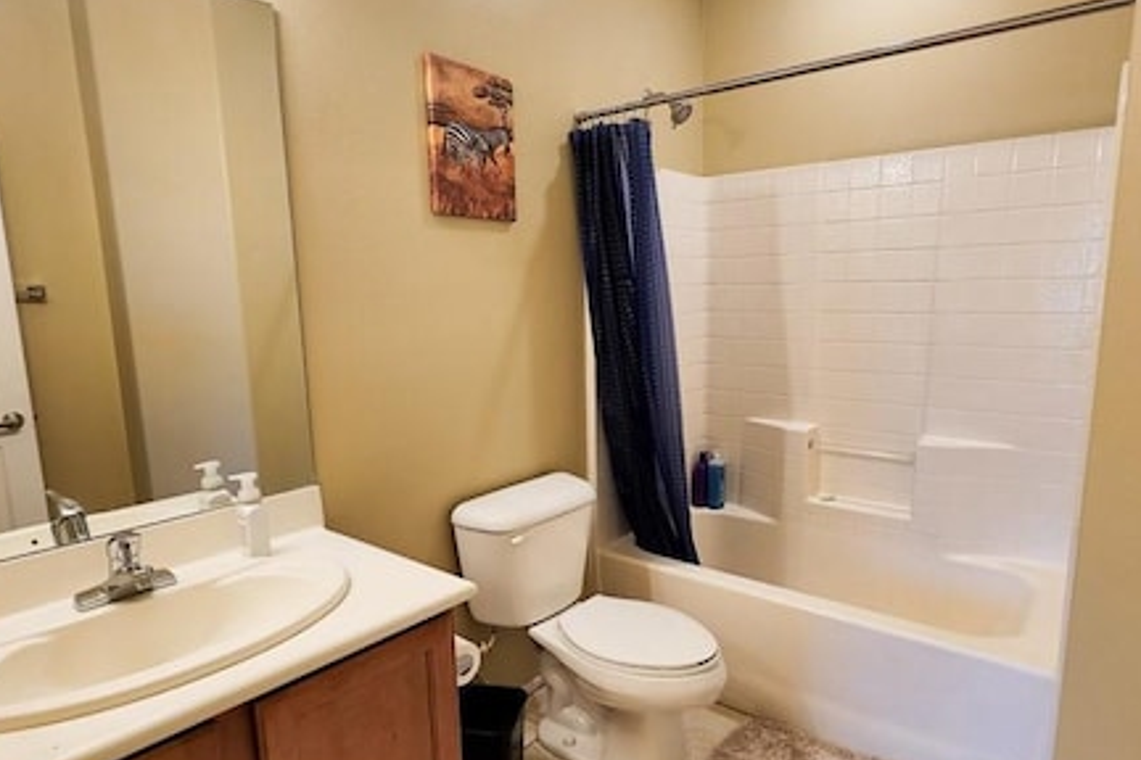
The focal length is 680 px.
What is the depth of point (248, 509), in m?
1.37
